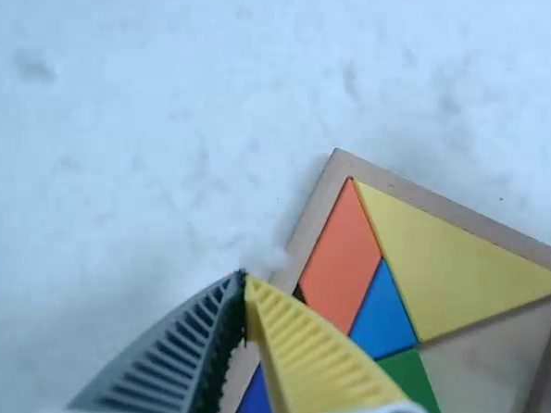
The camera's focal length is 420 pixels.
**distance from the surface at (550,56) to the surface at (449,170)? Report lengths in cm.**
8.1 cm

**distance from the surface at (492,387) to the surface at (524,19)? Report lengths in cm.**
17.2 cm

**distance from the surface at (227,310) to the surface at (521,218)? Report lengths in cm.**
14.0 cm

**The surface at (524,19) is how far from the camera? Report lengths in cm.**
20.8 cm

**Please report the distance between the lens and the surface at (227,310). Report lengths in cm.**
10.9 cm

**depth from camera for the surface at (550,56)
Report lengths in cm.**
20.3 cm

